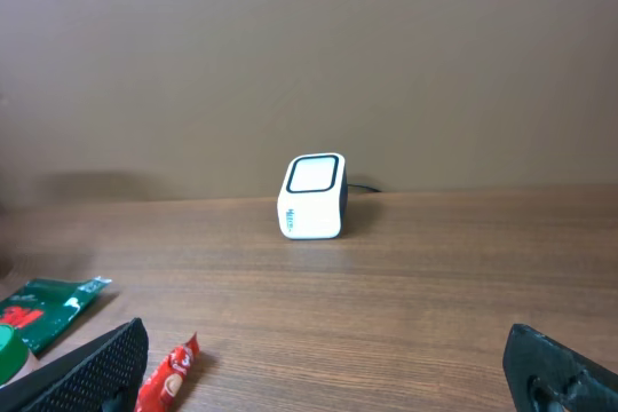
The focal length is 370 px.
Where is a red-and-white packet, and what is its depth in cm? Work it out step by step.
Pixel: (158, 393)
Opposite edges: (156, 368), (182, 381)
Apparent span = √((182 − 156)² + (381 − 368)²) = 29 px
Real span ≈ 2.4 cm
Distance from the camera = focal length × real span ÷ apparent span = 370 × 2.4 ÷ 29 = 30.6 cm
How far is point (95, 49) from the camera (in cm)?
66.1
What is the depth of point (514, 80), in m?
0.521
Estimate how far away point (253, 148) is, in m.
0.671
